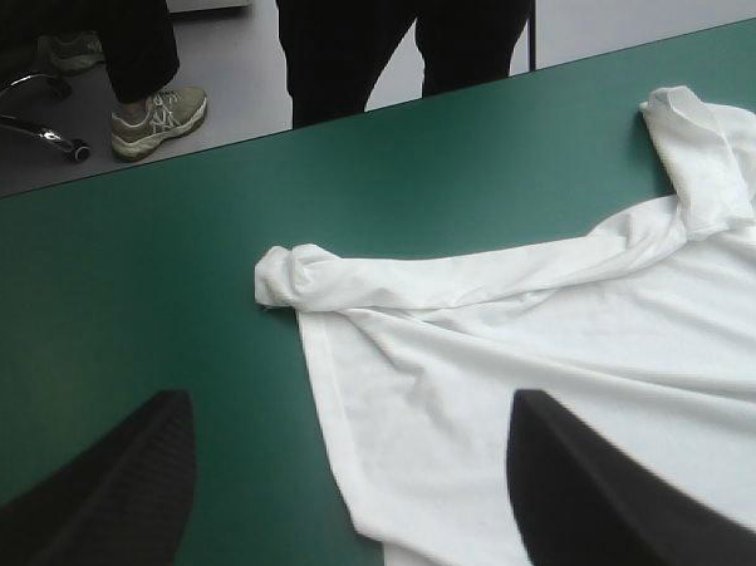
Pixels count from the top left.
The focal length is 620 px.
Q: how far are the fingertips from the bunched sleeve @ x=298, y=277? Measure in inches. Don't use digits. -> sixteen inches
